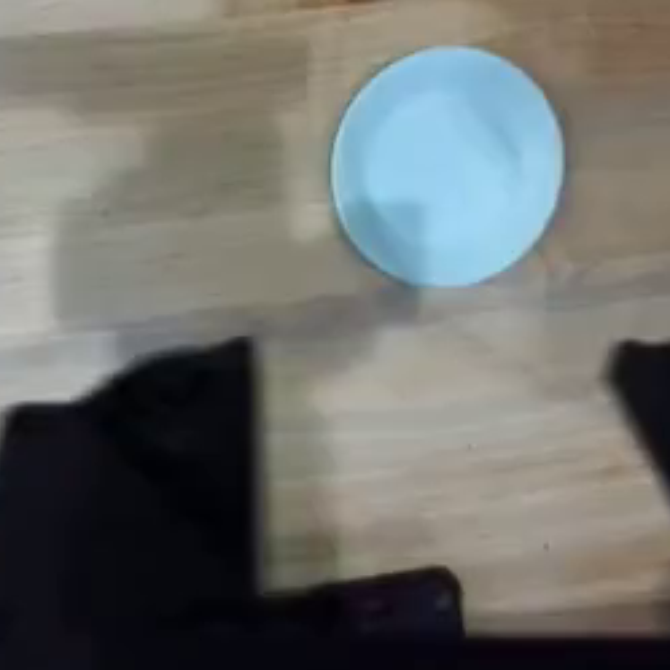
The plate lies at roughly 48 centimetres from the camera.
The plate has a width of 12 centimetres.
